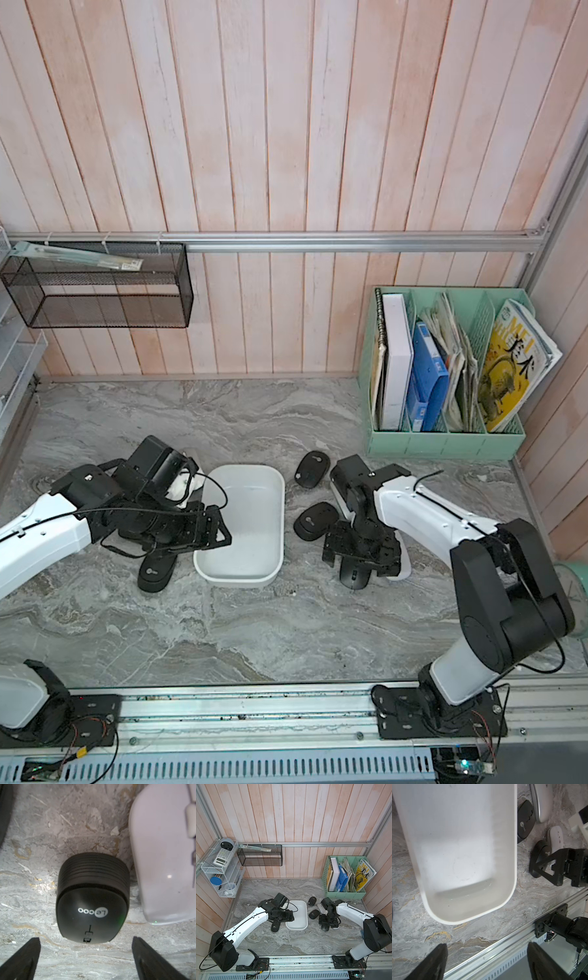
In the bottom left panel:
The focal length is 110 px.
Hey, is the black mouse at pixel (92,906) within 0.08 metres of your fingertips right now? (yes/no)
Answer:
Yes.
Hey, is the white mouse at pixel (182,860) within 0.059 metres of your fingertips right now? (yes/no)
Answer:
No.
